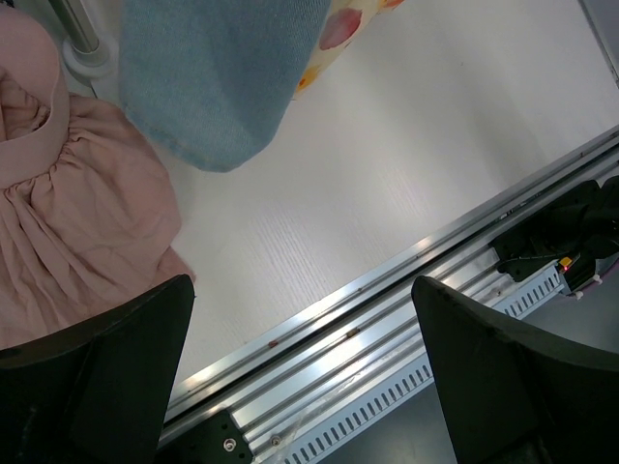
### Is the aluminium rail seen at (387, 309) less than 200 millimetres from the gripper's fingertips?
no

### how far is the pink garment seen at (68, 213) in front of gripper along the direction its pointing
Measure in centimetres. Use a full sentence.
Moving straight along its axis, the tool tip reaches the level of the pink garment seen at (68, 213) after 11.9 centimetres.

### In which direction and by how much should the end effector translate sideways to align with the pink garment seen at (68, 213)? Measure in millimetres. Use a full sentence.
Taken left-right from the claw, the pink garment seen at (68, 213) is located 188 millimetres left.

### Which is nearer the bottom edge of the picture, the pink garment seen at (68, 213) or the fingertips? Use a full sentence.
The fingertips are closer to the bottom edge than the pink garment seen at (68, 213).

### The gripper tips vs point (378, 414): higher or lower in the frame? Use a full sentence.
In the frame, the gripper tips appear higher than point (378, 414).

